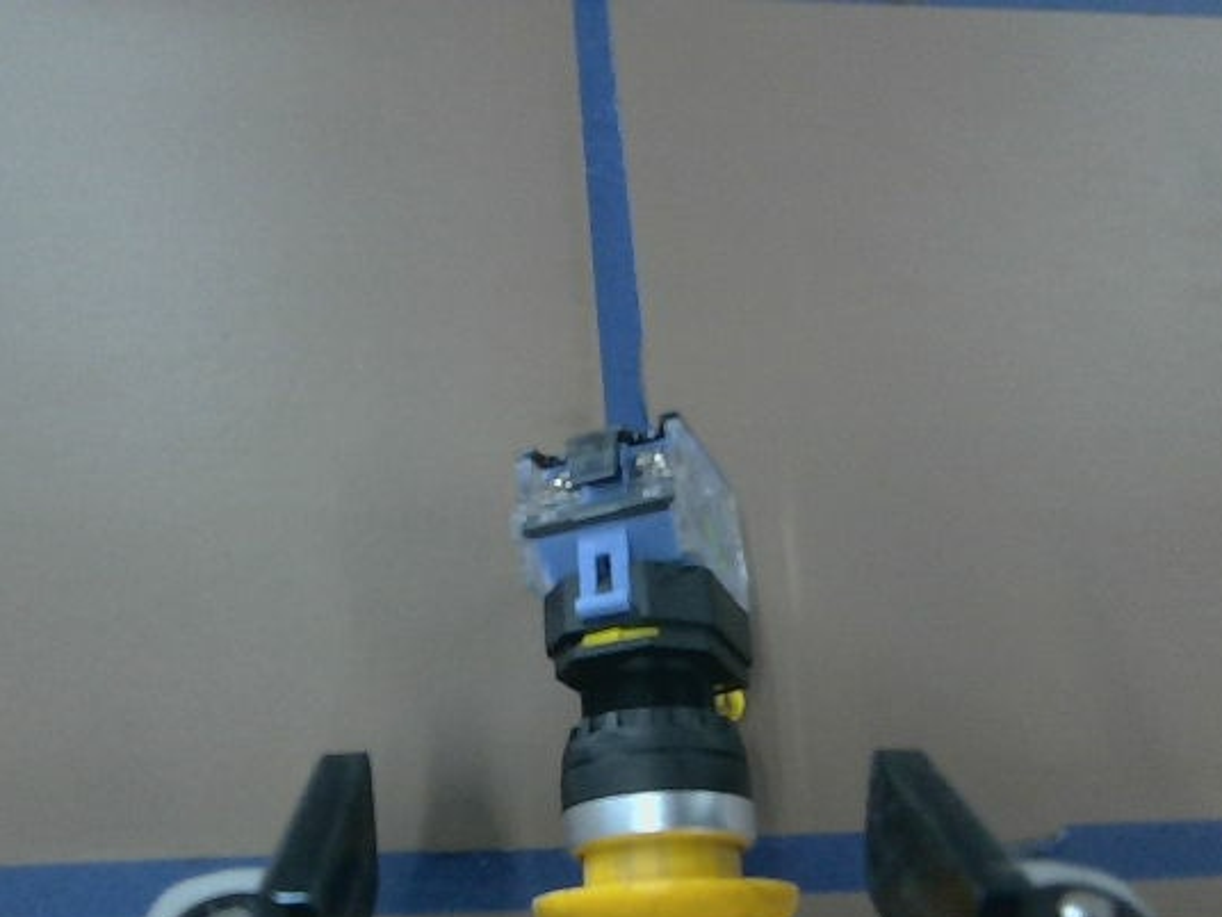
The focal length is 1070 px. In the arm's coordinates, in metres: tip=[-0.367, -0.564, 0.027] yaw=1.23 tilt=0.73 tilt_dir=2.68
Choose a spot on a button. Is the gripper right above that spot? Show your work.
Button: pixel (641, 662)
Where the gripper would land: (621, 802)
Gap right in the image ≈ 0.003 m
Gap up in the image ≈ 0.020 m
Image right, in the arm's axes = (cos(yaw), sin(yaw)) = (cos(1.23), sin(1.23)) = (0.334, 0.942)
Image up, in the arm's axes = (-sin(yaw), cos(yaw)) = (-0.942, 0.334)
Move = gap right × image right + gap up × image up = 0.003 × (0.334, 0.942) + 0.020 × (-0.942, 0.334) = (-0.018, 0.010) m
Target = tip + move = (-0.367, -0.564) + (-0.018, 0.010) = (-0.385, -0.554) m
Length of the move = √((-0.018)² + 0.010²) = 0.021 m
Lined up (within 0.02 m)? 0.021 ≥ 0.02, so no
